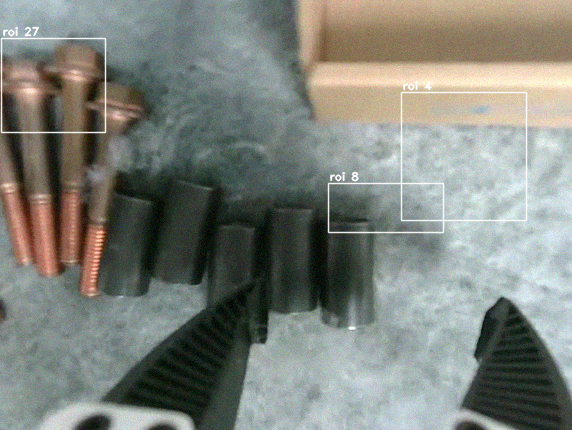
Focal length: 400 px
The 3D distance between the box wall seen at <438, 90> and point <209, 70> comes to 82 millimeters.
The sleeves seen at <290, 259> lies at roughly 125 millimeters from the camera.
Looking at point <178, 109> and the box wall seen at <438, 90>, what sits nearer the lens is the box wall seen at <438, 90>.
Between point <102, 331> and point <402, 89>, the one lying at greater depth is point <102, 331>.
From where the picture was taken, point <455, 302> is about 135 millimeters away.
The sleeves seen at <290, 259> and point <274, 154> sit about 37 millimeters from each other.
